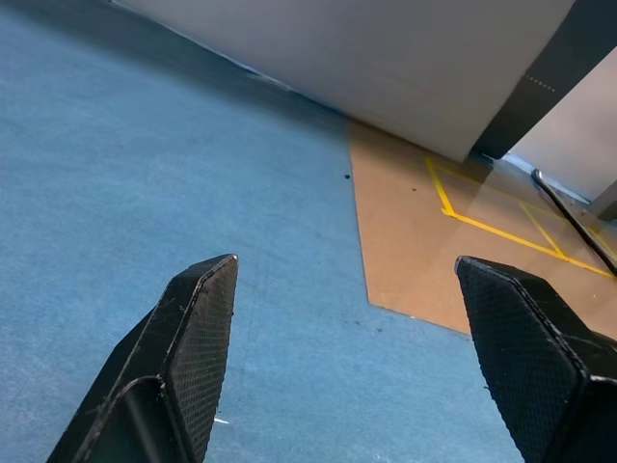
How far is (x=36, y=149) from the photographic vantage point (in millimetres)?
235

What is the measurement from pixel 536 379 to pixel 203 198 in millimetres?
231

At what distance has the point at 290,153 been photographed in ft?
1.241

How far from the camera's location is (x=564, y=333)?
65 millimetres

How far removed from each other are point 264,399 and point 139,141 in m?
0.215

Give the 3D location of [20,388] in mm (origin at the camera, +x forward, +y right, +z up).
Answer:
(136, -103, -57)

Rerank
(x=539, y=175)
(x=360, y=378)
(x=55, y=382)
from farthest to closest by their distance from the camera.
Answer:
(x=539, y=175) → (x=360, y=378) → (x=55, y=382)

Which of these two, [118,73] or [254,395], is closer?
[254,395]

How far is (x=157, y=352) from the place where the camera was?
0.209 ft

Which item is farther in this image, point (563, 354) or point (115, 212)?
point (115, 212)

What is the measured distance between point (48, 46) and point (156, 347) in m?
0.404

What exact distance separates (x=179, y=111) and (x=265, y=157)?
92 mm

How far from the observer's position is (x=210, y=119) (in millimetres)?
366

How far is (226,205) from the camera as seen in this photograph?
10.54 inches

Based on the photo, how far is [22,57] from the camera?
1.031 feet

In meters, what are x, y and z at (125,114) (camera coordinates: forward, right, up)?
(0.308, -0.146, 0.097)

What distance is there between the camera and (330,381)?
191mm

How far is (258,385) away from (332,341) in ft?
0.174

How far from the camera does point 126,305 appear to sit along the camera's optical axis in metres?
0.178

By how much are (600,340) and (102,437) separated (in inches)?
3.17

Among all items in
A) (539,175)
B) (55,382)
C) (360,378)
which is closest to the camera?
(55,382)

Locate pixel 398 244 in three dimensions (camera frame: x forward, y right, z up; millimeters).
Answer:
(322, 80, -10)

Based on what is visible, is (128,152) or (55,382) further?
(128,152)
